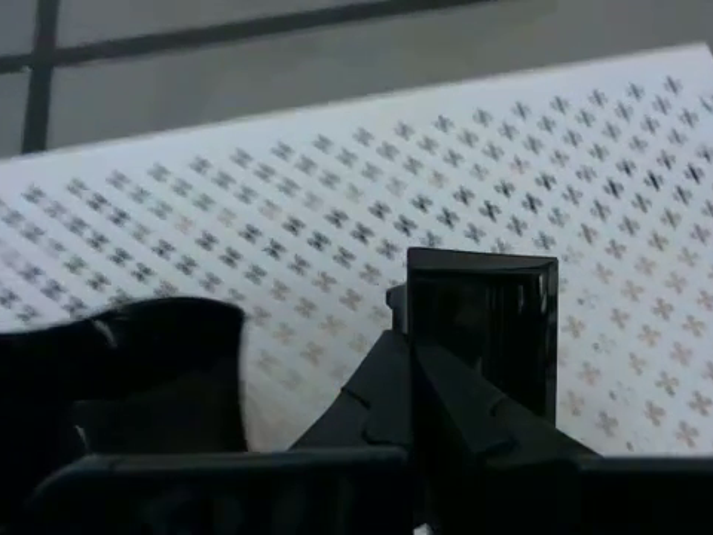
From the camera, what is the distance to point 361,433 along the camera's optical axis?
6.3 centimetres

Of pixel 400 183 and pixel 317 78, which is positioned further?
pixel 317 78

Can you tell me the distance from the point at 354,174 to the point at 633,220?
0.104 m

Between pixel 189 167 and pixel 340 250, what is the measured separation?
6.9cm

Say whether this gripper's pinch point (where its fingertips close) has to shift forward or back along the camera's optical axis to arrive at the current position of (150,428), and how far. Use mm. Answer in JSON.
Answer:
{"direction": "forward", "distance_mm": 21}

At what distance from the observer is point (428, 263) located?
0.120 m

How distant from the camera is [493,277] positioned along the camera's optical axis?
122 mm

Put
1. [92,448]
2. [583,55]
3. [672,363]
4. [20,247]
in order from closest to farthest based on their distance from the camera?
[92,448]
[672,363]
[20,247]
[583,55]

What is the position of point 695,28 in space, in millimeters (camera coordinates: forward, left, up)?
(1433, -1040, 731)

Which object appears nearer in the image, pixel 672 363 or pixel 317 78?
pixel 672 363

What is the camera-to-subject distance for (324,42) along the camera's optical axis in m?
1.471

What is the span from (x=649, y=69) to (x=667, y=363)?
121 millimetres

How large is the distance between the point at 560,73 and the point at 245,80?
1.380 m

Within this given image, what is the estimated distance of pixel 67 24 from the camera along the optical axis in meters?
1.540

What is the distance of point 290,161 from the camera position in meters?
0.186

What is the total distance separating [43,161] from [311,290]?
120 millimetres

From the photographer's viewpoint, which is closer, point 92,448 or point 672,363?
point 92,448

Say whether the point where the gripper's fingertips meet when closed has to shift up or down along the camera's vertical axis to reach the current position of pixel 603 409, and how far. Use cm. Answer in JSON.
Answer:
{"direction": "down", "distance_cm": 2.5}

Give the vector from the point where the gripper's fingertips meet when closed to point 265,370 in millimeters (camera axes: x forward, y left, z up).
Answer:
(50, 44, -14)

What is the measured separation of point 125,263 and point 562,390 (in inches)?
6.17

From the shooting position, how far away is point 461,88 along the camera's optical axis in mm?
194

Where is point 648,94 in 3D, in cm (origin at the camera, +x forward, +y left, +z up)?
(18.9, -11.8, 7.0)

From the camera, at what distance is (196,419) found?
0.426ft

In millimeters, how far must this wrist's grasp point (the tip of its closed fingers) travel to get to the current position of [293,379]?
62

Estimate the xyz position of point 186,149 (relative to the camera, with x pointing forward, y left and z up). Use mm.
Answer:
(190, 66, 46)

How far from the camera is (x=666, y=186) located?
17.6 centimetres

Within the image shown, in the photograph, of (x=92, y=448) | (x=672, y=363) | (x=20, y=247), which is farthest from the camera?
(x=20, y=247)
